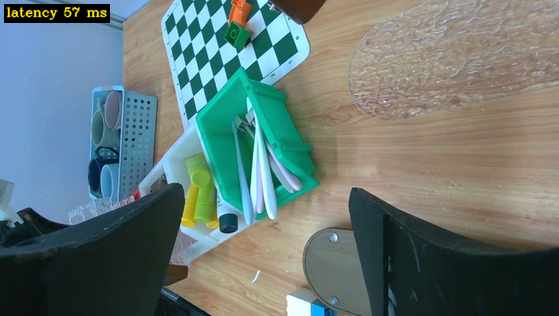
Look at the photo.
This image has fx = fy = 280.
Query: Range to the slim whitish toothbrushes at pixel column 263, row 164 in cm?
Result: 38.4
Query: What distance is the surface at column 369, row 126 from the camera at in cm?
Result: 34.2
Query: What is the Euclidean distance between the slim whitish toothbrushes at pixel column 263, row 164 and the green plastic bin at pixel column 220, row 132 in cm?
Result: 10.7
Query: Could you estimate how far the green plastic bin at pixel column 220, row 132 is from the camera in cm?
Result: 44.7
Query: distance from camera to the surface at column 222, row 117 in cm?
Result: 44.9
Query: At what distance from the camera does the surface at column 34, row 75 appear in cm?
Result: 71.6
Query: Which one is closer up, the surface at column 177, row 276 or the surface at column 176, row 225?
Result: surface at column 176, row 225
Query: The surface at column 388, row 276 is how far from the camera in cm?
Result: 9.6
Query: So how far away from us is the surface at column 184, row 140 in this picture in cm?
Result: 47.4
